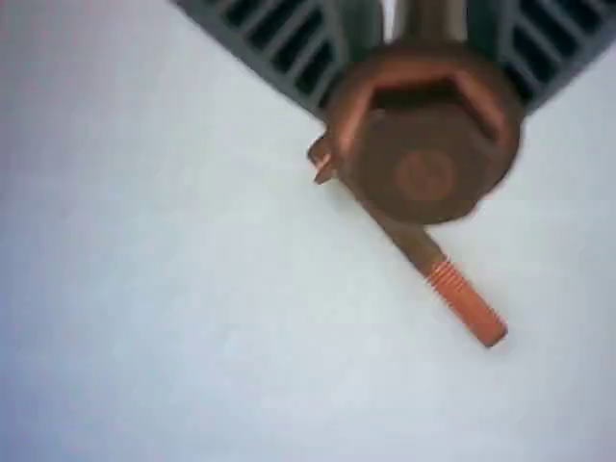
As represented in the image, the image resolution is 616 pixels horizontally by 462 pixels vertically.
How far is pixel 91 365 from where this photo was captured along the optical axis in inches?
11.29

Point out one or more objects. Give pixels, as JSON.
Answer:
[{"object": "bolt", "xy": [423, 159]}]

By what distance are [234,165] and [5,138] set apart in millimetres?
160

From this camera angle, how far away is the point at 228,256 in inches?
11.40

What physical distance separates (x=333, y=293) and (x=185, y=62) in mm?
184

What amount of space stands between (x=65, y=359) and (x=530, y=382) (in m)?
0.30

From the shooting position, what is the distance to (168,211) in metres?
0.29

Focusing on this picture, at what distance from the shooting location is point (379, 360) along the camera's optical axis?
282mm

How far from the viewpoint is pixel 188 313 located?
0.943 feet

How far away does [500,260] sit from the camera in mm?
284

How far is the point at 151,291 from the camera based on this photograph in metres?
0.29

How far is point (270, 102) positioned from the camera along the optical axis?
0.29m

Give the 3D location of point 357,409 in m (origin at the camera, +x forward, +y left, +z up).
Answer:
(0.281, -0.032, -0.115)

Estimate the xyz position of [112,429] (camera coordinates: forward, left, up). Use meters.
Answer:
(0.284, 0.127, -0.129)

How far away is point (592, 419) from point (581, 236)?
0.12 m
